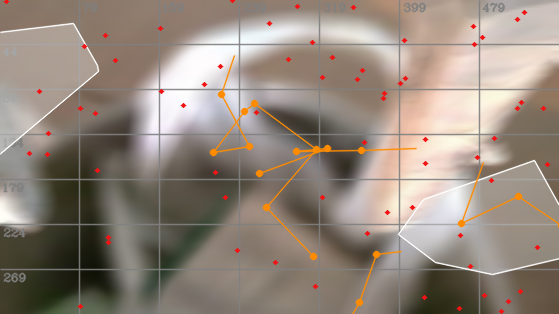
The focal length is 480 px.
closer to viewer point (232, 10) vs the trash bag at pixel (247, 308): the trash bag at pixel (247, 308)
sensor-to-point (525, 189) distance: 49 centimetres
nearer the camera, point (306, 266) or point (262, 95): point (262, 95)
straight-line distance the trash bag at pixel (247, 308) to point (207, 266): 3 centimetres
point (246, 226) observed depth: 26 centimetres
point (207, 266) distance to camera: 28 centimetres
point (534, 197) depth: 49 centimetres
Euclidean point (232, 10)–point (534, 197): 39 centimetres
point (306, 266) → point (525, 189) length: 34 centimetres
